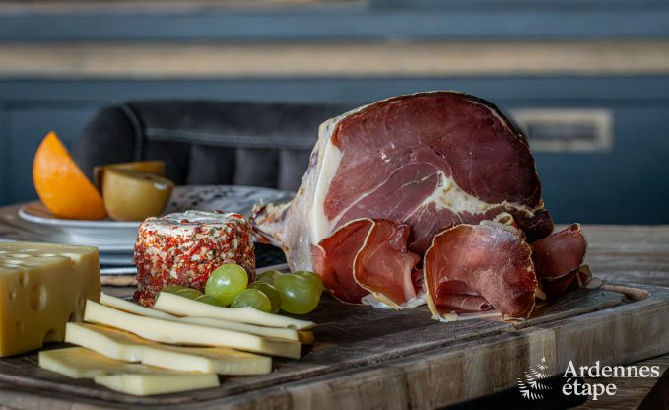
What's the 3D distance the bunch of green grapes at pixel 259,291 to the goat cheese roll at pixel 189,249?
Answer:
About 7.7 cm apart.
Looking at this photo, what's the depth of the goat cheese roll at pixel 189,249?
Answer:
Maybe 104.2 cm.
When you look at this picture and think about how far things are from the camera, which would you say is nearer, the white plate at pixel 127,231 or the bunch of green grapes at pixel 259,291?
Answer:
The bunch of green grapes is nearer the lens.
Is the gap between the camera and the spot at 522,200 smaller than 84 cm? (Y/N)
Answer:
N
